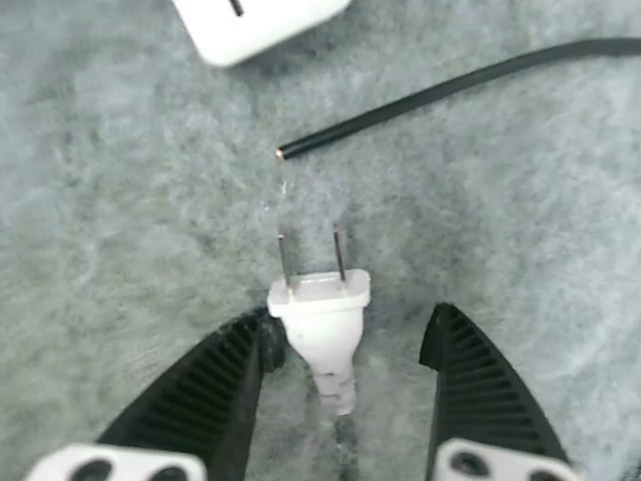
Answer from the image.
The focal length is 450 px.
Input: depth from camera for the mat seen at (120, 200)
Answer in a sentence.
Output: The z-distance from the camera to the mat seen at (120, 200) is 10.0 centimeters.
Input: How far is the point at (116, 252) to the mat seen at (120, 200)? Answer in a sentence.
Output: distance from the point at (116, 252) to the mat seen at (120, 200) is roughly 1.2 centimeters
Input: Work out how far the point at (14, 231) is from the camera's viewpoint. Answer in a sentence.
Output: The depth of the point at (14, 231) is 9.7 centimeters.
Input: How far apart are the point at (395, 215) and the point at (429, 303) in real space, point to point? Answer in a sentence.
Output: The vector from the point at (395, 215) to the point at (429, 303) has a length of 2.9 centimeters.
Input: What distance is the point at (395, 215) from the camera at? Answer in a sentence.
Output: In this image, the depth of the point at (395, 215) is roughly 11.8 centimeters.
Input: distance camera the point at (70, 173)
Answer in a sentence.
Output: Looking through the camera, the point at (70, 173) is about 9.6 centimeters away.
